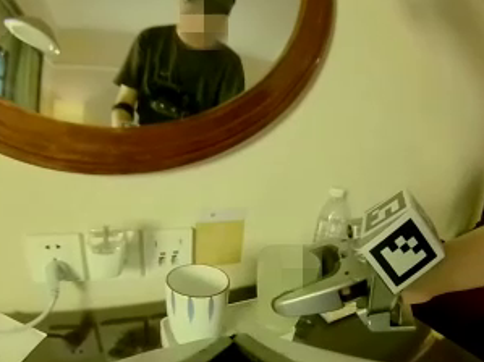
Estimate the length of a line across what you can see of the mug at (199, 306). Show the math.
Real size ~ 7.0 cm
Opposite edges: (165, 304), (225, 309)
Size in the image = sqrt((225 - 165)**2 + (309 - 304)**2) = 60 px
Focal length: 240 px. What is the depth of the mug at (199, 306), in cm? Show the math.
Distance = focal length * real size / size in the image = 240 * 7.0 / 60 = 28.0 cm
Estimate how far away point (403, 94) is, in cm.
60.1
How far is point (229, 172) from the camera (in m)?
0.44
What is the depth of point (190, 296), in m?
0.26
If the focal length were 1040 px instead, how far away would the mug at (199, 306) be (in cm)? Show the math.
Distance = focal length * real size / size in the image = 1040 * 7.0 / 60 = 121.3 cm
